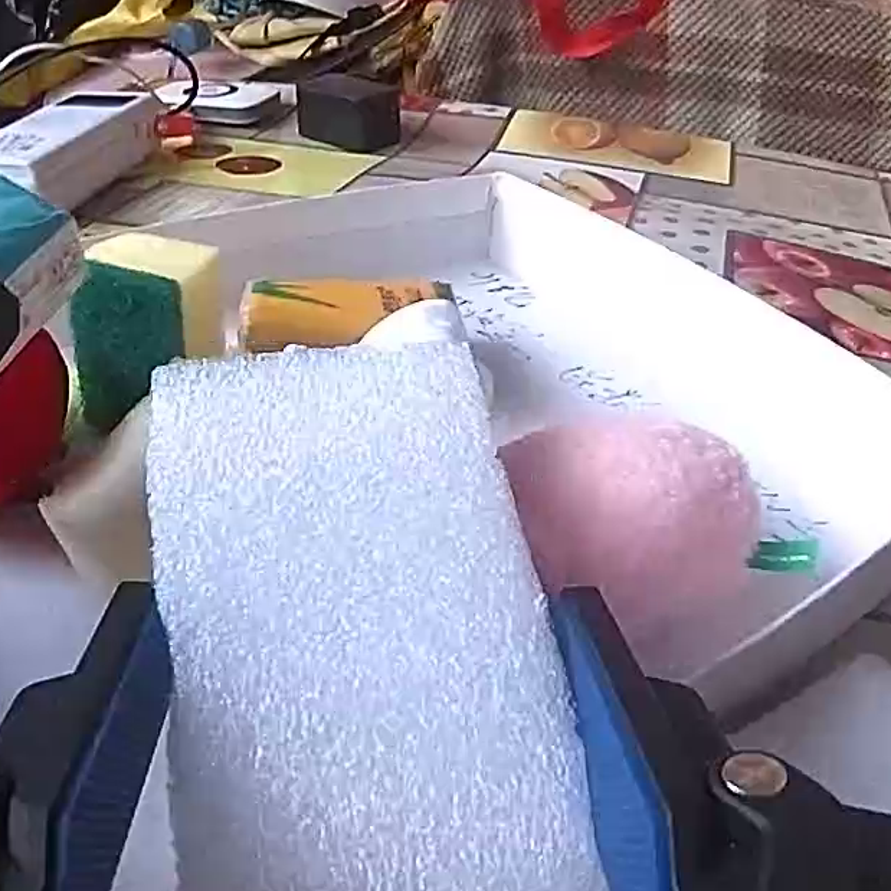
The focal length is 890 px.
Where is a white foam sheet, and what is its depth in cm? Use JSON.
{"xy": [373, 740], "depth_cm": 9.8}
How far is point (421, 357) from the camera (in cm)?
13.6
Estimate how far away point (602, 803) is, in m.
0.086
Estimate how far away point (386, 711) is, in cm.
10.0
